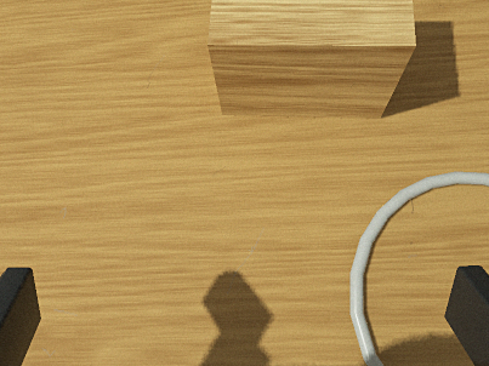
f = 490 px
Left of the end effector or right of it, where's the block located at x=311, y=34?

The block located at x=311, y=34? right.

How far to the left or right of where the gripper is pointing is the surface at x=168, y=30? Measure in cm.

My estimate is 2.7 centimeters to the left.

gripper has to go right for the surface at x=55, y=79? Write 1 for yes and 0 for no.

0

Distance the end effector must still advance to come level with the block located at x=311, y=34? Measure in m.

Looks like 0.065 meters.

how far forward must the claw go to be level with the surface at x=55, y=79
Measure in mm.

127 millimeters from the fingertips.

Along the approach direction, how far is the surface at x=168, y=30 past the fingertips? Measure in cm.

The surface at x=168, y=30 is 13.8 centimeters ahead.

